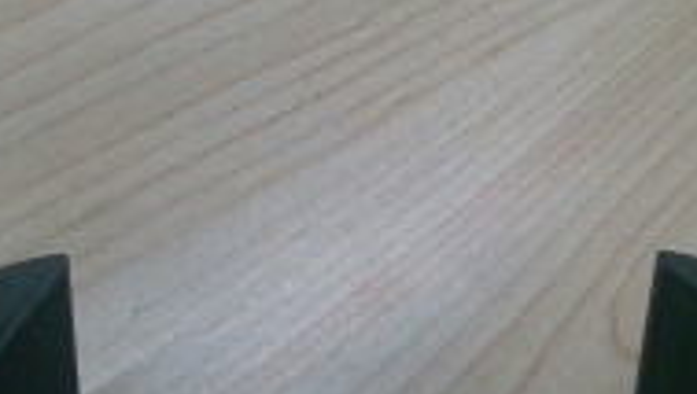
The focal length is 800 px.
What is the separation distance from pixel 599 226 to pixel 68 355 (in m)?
0.099

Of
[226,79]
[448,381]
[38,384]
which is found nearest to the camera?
[38,384]

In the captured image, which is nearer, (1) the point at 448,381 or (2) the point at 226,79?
(1) the point at 448,381

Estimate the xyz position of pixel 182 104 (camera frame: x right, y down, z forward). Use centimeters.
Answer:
(-3.1, -1.7, 14.7)

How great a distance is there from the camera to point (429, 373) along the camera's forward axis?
0.427ft

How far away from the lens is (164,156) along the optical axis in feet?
0.464

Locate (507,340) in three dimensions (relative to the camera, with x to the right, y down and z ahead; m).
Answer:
(0.026, 0.024, 0.135)

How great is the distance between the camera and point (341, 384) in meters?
0.127

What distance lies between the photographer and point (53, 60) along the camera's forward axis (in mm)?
147

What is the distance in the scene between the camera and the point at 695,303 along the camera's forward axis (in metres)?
0.091

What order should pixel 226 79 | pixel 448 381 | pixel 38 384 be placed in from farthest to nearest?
pixel 226 79, pixel 448 381, pixel 38 384

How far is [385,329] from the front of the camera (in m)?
0.133

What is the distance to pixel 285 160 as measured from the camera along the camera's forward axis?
0.476 ft

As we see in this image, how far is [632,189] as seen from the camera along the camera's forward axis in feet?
0.506

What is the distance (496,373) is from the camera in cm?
13.2

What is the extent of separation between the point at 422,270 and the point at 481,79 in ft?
0.144

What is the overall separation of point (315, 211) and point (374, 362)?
29 mm

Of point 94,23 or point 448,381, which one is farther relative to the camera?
point 94,23

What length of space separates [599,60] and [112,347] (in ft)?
0.363

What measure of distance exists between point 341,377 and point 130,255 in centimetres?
4.0

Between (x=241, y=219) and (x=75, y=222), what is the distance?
2.8 centimetres

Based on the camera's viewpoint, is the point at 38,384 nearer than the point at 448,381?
Yes

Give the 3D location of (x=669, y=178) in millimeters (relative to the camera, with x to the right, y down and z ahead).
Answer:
(60, -3, 157)
